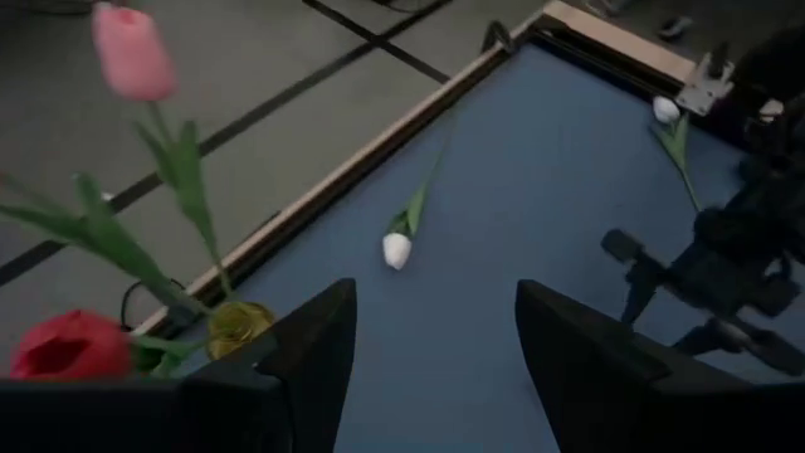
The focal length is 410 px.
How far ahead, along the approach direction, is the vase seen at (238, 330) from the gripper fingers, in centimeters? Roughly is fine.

18 centimeters ahead.

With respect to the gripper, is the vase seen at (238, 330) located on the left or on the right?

It's left for the vase seen at (238, 330).

